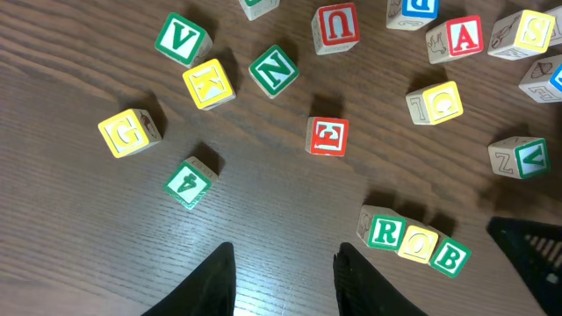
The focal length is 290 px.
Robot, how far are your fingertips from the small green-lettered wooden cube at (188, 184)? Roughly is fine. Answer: From the end effector fingertips to the small green-lettered wooden cube at (188, 184) it is 15 centimetres.
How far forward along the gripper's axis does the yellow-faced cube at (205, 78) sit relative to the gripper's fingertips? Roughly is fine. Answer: The approach-axis offset between the TCP and the yellow-faced cube at (205, 78) is 15 centimetres.
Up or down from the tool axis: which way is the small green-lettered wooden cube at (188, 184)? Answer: For pointing at the small green-lettered wooden cube at (188, 184), the required vertical shift in the gripper's frame is down.
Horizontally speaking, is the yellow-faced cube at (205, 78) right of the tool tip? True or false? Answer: false
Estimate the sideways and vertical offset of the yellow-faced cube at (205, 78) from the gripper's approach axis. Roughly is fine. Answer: The sideways and vertical offset from the gripper's axis to the yellow-faced cube at (205, 78) is 6 centimetres to the left and 3 centimetres up.
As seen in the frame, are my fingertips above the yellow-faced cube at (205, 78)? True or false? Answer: False.
